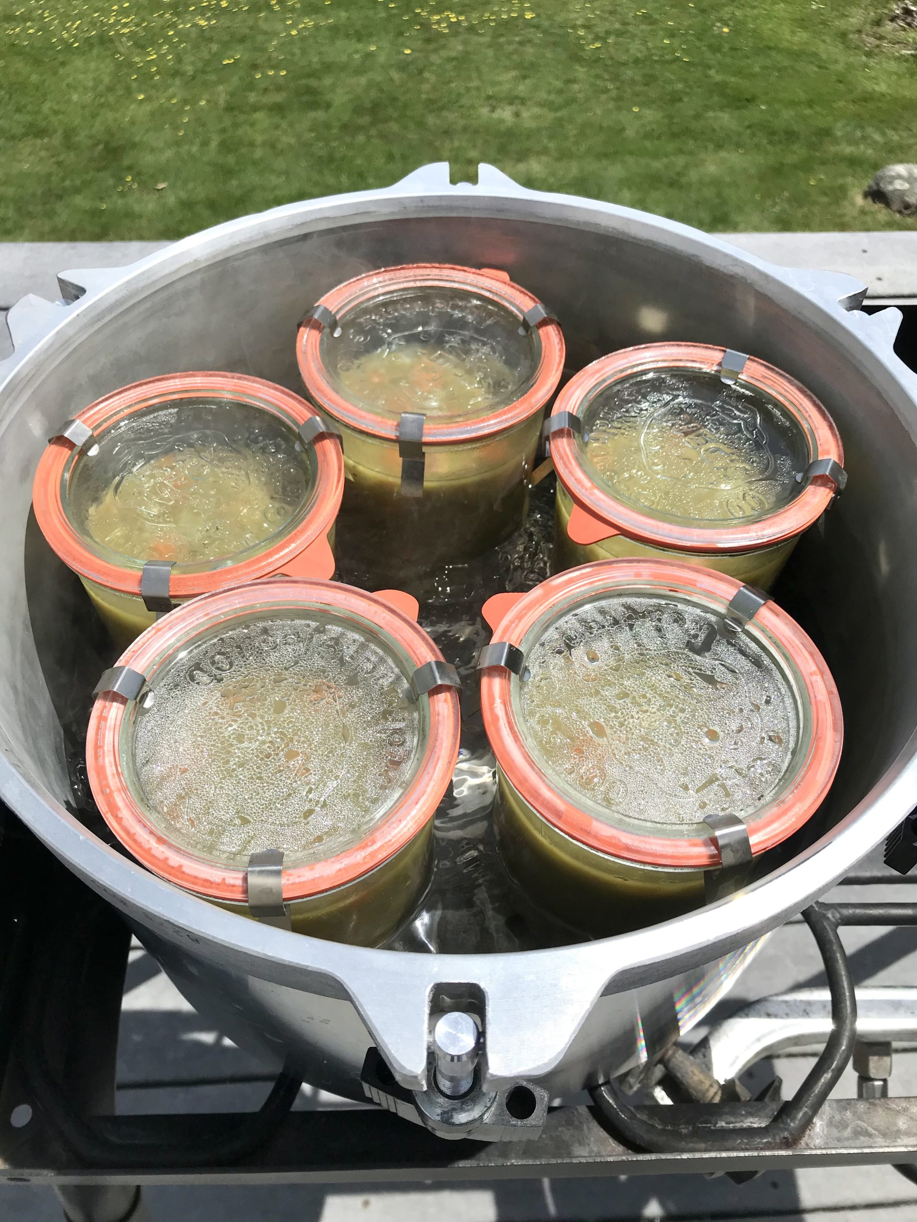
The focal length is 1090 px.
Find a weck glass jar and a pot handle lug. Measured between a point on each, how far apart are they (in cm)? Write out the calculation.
Weck glass jar: at (282, 753), depth ~ 33.9 cm
Pot handle lug: at (444, 182), depth ~ 43.9 cm
Difference in the image plane ~ 22.3 cm
Depth difference = 43.9 - 33.9 = 10.0 cm
Total distance = sqrt(difference in the image plane**2 + depth difference**2) = sqrt(22.3**2 + 10.0**2) = 24.4 cm
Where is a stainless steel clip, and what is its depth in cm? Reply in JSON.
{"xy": [729, 856], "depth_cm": 30.3}
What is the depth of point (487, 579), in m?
0.465
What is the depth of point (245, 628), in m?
0.363
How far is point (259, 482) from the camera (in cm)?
40.2
